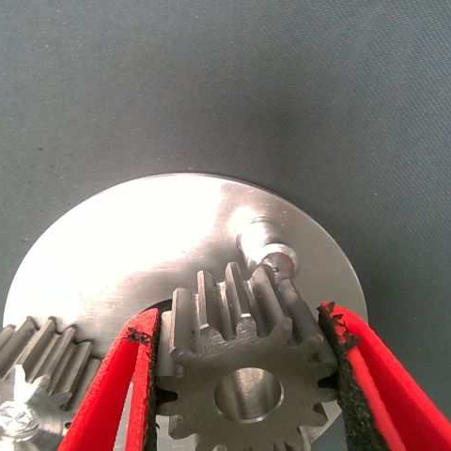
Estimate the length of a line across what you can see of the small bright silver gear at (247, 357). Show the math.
Actual size ≈ 3.9 cm
Opposite edges: (158, 357), (334, 357)
Size in the image = 334 - 158 = 176 px
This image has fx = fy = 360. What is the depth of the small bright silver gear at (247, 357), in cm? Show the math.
Distance = focal length * actual size / size in the image = 360 * 3.9 / 176 = 8.0 cm
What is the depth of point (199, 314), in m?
0.080
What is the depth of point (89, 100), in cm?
11.8
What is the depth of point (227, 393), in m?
0.084
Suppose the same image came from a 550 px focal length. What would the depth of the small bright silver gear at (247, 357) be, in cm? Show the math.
Distance = focal length * actual size / size in the image = 550 * 3.9 / 176 = 12.2 cm
